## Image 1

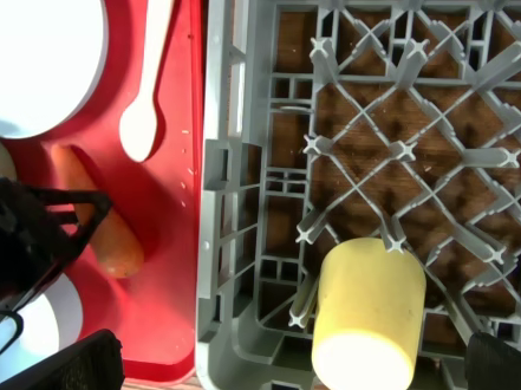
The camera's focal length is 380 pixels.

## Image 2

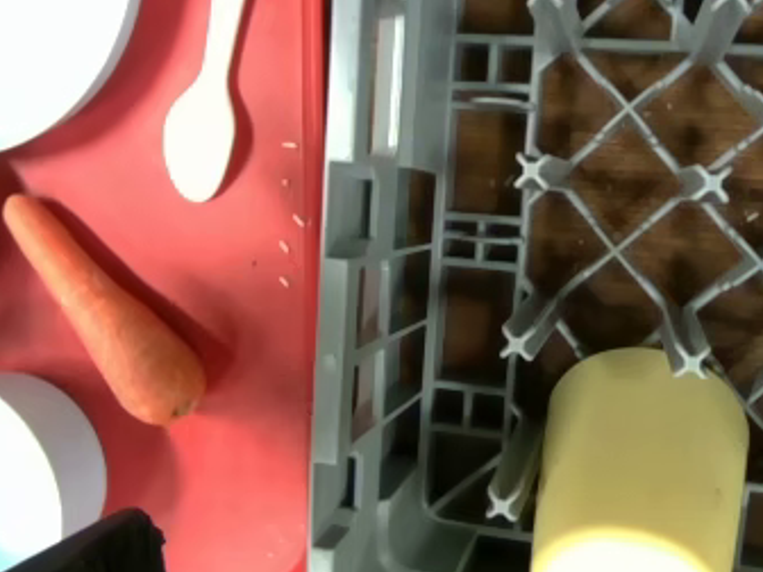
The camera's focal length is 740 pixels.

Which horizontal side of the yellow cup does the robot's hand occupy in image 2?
left
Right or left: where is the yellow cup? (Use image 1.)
right
